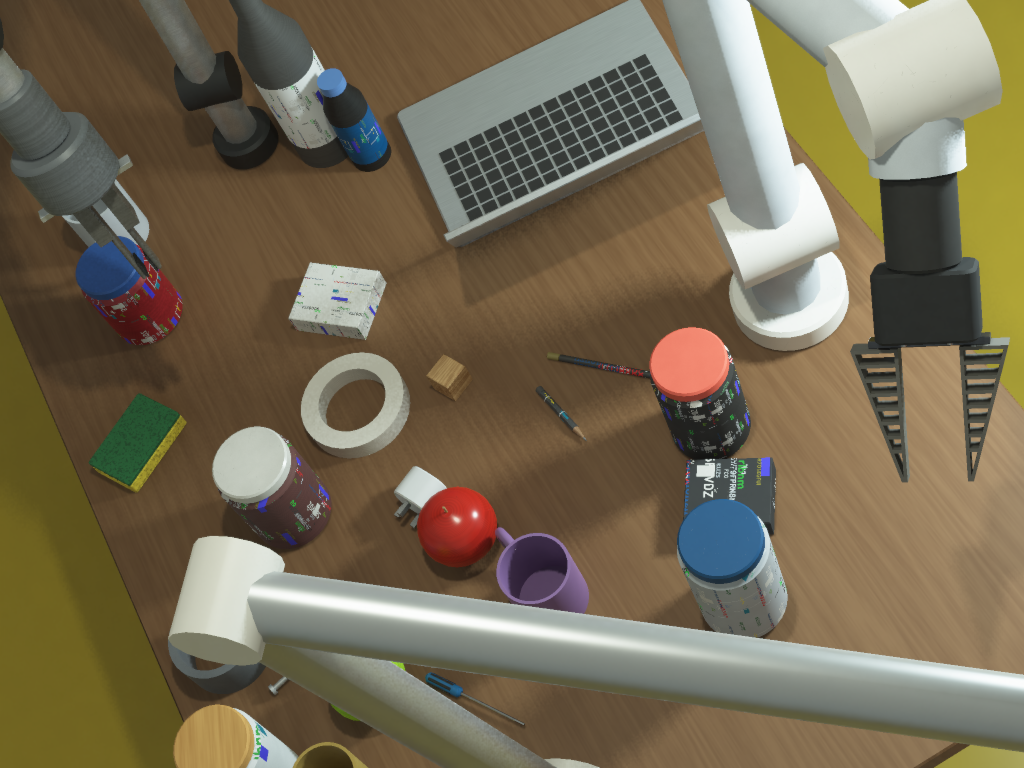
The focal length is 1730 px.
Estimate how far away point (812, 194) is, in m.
1.627
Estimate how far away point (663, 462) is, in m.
1.743
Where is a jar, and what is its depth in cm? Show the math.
Pixel: (699, 394)
Endpoints: (660, 407), (738, 381)
Apparent size = sqrt((738 - 660)^2 + (407 - 381)^2) = 82 px
Physical size: about 7.7 cm
Distance from the camera = focal length * physical size / apparent size = 1730 * 7.7 / 82 = 162.5 cm
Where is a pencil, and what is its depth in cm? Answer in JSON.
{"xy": [559, 411], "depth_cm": 179.4}
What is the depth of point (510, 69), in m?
2.027
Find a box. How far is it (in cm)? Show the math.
Pixel: (733, 484)
Endpoints: (685, 493), (774, 496)
Apparent size = sqrt((774 - 685)^2 + (496 - 493)^2) = 89 px
Physical size: about 8.6 cm
Distance from the camera = focal length * physical size / apparent size = 1730 * 8.6 / 89 = 167.2 cm
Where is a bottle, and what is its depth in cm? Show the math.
Pixel: (353, 122)
Endpoints: (333, 129), (370, 109)
Apparent size = sqrt((370 - 333)^2 + (129 - 109)^2) = 42 px
Physical size: about 4.7 cm
Distance from the camera = focal length * physical size / apparent size = 1730 * 4.7 / 42 = 193.6 cm
